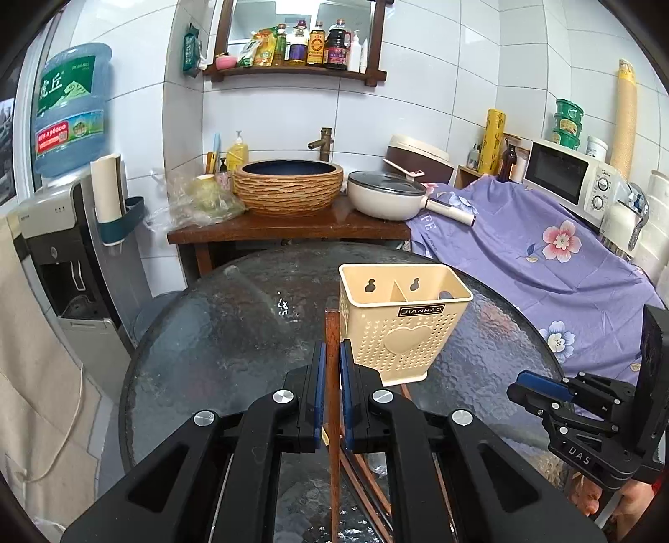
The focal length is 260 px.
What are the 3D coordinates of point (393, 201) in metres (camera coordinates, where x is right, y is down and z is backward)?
(0.186, -0.253, -0.768)

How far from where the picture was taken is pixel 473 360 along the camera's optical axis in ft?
1.23

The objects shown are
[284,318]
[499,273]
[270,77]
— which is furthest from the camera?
[270,77]

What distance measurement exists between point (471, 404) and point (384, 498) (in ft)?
0.62

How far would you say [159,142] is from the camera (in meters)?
0.55

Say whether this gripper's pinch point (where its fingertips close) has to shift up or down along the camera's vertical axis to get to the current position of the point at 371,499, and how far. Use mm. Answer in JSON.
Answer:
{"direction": "down", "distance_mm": 196}

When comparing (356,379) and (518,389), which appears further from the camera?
(518,389)

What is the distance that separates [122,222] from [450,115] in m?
1.44

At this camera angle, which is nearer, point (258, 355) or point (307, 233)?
point (258, 355)

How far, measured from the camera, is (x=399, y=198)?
759 mm

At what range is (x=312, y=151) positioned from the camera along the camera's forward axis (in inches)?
41.02

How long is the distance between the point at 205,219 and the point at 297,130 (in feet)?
1.89

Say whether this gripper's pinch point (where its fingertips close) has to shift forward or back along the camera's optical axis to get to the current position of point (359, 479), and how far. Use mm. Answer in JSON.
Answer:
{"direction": "forward", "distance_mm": 86}

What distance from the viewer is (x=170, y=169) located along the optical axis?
64.4 cm

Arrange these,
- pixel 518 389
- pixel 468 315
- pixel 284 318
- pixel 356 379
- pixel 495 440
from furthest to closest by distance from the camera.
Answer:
pixel 468 315 > pixel 284 318 > pixel 518 389 > pixel 356 379 > pixel 495 440

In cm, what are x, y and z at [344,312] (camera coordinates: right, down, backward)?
(1.1, 3.3, -27.3)

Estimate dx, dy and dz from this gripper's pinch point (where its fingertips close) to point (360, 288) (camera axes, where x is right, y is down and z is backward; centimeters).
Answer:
(3.1, -2.7, -17.2)

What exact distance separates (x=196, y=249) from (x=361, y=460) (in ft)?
2.50

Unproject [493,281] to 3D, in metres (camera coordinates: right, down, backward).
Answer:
(0.527, 0.000, -0.736)

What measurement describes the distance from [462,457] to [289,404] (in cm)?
5.1

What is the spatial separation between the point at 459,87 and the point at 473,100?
4.29 inches

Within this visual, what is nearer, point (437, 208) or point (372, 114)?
point (437, 208)

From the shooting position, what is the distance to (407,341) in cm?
27.6

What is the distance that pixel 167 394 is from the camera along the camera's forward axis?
0.27 m

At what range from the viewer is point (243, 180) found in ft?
2.36

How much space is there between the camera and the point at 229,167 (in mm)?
938

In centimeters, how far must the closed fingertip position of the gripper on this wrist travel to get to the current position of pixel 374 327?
12.9
